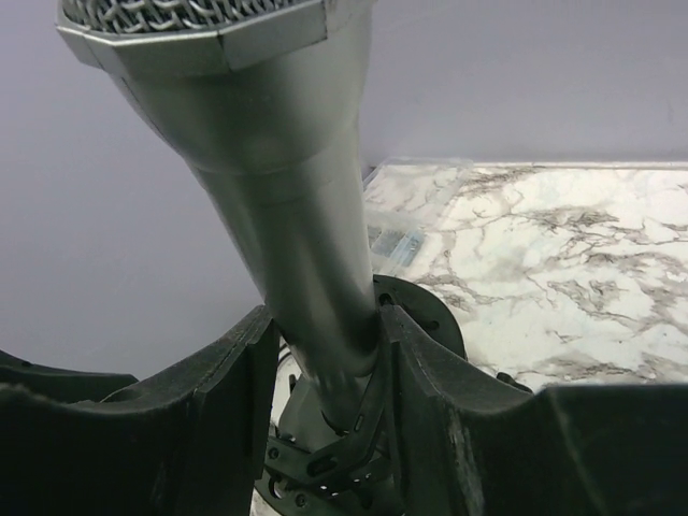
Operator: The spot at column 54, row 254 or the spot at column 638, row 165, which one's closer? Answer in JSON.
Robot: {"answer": "spot at column 638, row 165"}
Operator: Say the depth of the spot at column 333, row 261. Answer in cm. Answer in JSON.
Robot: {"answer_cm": 10.7}
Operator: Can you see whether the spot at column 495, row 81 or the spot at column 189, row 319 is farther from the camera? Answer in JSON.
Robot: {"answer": "spot at column 189, row 319"}
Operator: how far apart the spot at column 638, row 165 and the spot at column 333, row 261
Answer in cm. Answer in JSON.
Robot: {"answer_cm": 50.9}
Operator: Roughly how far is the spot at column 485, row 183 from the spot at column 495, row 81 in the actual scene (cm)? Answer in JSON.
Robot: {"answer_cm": 15.0}
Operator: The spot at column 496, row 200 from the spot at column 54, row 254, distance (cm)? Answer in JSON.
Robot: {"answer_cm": 60.0}
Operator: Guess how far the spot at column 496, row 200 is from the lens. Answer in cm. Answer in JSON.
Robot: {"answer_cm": 57.8}
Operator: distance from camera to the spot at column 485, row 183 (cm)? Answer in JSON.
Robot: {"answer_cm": 61.1}
